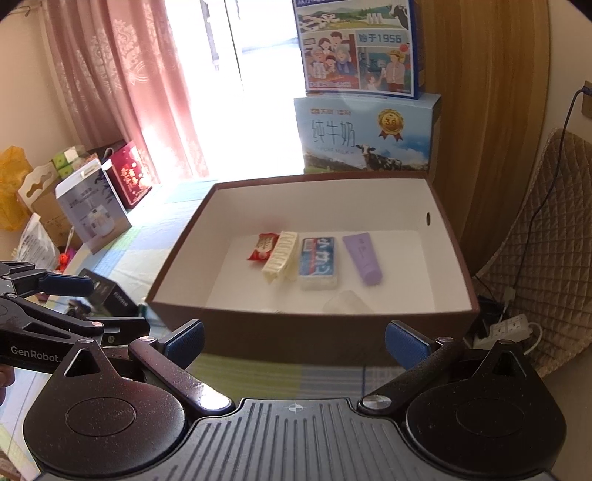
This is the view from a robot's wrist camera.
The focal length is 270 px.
Say the depth of the spot at pixel <242, 57>. (in cm) Just the number.
130.0
If I drew a straight line from the spot at pixel <242, 57> to the spot at pixel <158, 73>, how long would it be in cm? Just the number.
50.0
Depth comparison between the spot at pixel <135, 124> and the spot at pixel <158, 73>: which is farther?
spot at pixel <135, 124>
Depth comparison between the spot at pixel <266, 298> and the spot at pixel <106, 255>: which is farther?
spot at pixel <106, 255>
Depth reading at the spot at pixel <329, 325> in cm? Just the number.
23.9
